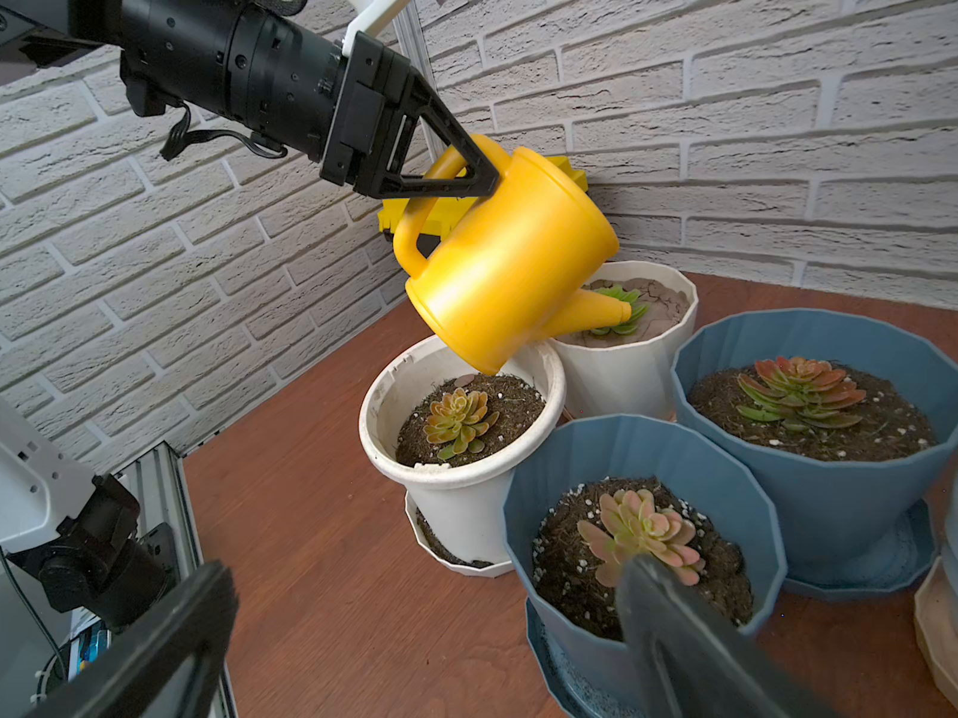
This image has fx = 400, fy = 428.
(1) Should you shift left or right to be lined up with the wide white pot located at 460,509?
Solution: The wide white pot located at 460,509? right.
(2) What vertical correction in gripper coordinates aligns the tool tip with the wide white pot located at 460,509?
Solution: For the arm to point straight at the wide white pot located at 460,509, its up/down shift in the tool frame is 0.142 meters down.
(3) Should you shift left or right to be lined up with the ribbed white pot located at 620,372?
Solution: The ribbed white pot located at 620,372? right.
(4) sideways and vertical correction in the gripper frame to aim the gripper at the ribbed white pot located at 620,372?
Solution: It's 0.158 meters to the right and 0.077 meters down.
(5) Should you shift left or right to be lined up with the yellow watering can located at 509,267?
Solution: The yellow watering can located at 509,267? right.
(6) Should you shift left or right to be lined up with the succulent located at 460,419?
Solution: The succulent located at 460,419? right.
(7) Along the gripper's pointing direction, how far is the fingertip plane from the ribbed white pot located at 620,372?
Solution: The ribbed white pot located at 620,372: 0.235 meters.
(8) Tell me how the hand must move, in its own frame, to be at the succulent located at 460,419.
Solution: Using the gripper's own axes, the move from the fingertips to the succulent located at 460,419 is 0.023 meters to the right, 0.110 meters down and 0.218 meters forward.
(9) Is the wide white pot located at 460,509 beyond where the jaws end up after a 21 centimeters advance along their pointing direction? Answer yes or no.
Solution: No.
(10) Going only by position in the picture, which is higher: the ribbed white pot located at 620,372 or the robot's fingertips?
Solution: In the picture, the ribbed white pot located at 620,372 appears higher than the robot's fingertips.
